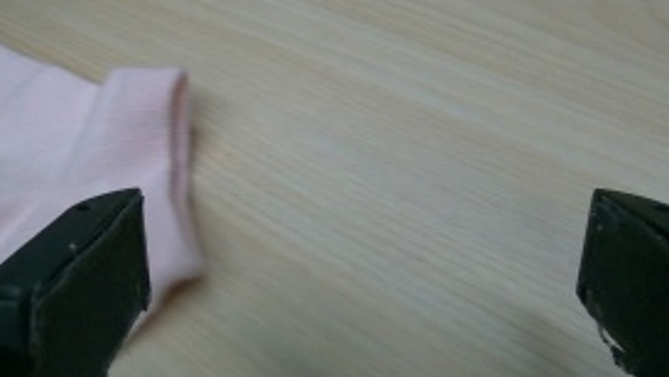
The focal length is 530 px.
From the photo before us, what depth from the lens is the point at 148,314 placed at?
0.13 metres

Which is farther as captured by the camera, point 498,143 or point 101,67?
point 101,67

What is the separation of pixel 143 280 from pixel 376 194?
0.07m

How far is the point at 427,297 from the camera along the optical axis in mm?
126

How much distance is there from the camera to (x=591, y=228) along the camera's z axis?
0.09 metres

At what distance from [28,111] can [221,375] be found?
11.5 cm

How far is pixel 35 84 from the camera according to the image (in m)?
0.18

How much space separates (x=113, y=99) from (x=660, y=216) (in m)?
0.14

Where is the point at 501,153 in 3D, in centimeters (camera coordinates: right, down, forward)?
(4.4, -0.9, 14.2)

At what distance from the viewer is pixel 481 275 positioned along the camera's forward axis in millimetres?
127

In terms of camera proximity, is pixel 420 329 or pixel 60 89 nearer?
pixel 420 329

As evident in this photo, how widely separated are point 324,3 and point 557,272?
11.4 cm

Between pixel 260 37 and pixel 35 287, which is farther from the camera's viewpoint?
pixel 260 37

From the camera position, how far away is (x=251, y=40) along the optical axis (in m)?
0.18

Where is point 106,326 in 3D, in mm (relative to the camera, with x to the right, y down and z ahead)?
(-34, 20, 77)

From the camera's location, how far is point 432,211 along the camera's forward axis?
137mm

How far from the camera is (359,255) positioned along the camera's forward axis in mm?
134

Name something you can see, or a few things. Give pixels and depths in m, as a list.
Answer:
- cuff [153,170]: 0.150 m
